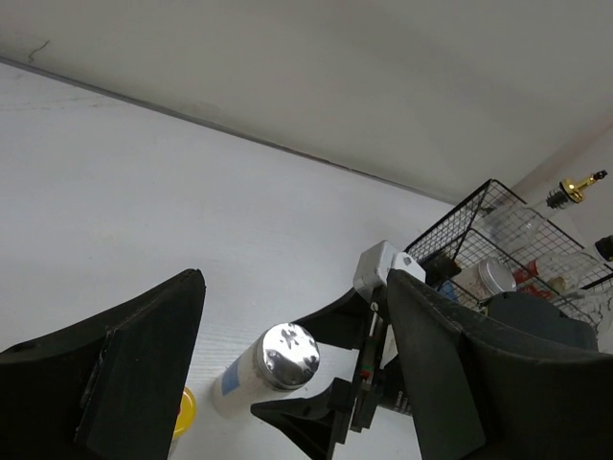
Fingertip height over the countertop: 32 centimetres
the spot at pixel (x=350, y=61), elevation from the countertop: 20 centimetres
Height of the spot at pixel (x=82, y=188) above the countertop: 0 centimetres
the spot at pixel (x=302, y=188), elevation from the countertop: 0 centimetres
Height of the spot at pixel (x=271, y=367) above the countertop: 15 centimetres
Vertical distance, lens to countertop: 44 centimetres
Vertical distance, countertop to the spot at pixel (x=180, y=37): 12 centimetres
